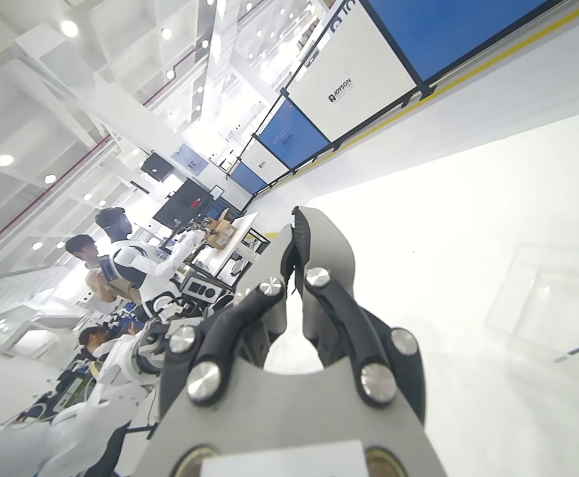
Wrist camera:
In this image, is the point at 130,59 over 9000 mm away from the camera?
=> no
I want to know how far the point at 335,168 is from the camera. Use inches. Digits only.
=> 111.4
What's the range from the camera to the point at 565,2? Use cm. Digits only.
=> 114.7
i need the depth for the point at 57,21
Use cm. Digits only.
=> 251.0
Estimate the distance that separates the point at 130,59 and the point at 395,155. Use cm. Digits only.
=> 444.4
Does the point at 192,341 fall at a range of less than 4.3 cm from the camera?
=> no
